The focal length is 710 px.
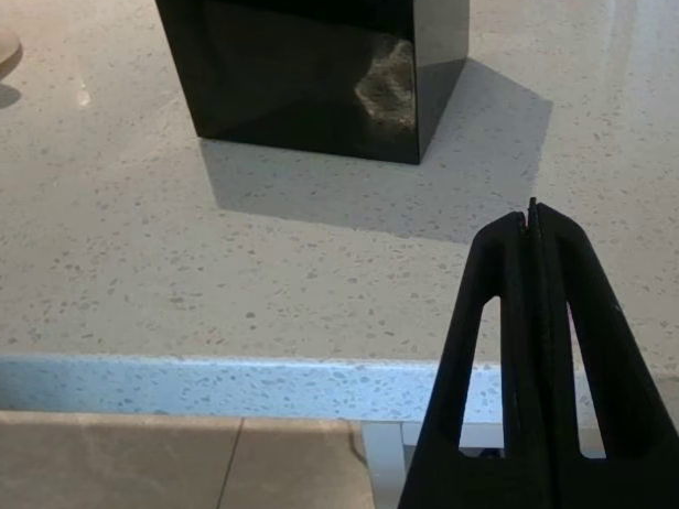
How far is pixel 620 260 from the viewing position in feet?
0.95

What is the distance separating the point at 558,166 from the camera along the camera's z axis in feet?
1.13

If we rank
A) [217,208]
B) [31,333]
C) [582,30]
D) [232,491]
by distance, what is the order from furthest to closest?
1. [232,491]
2. [582,30]
3. [217,208]
4. [31,333]

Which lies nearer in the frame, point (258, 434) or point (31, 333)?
point (31, 333)

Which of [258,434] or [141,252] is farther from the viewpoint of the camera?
[258,434]

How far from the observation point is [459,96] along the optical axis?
40.4cm

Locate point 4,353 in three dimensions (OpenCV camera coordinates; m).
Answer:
(-0.125, 0.038, 0.298)

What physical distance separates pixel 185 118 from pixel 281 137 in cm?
6.9

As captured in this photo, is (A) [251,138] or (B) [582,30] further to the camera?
(B) [582,30]

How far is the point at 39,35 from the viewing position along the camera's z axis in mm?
516

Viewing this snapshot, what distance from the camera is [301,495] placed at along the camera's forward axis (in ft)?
3.77

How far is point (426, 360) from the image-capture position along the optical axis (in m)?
0.27

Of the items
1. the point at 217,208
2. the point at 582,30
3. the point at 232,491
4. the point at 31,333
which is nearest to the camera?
the point at 31,333

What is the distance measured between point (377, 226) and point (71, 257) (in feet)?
0.44

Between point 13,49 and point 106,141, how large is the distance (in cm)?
14.3

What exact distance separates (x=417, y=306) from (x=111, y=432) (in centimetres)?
115.6

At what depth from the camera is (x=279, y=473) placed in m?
1.18

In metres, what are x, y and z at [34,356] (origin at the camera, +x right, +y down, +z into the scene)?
(-0.114, 0.039, 0.295)

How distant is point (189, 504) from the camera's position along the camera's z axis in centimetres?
117.4

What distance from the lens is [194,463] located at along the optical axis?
1221mm

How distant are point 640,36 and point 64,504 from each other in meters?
1.12

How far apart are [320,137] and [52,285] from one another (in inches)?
5.42

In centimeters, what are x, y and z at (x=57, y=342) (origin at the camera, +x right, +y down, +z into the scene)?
(-10.6, 3.4, 29.8)
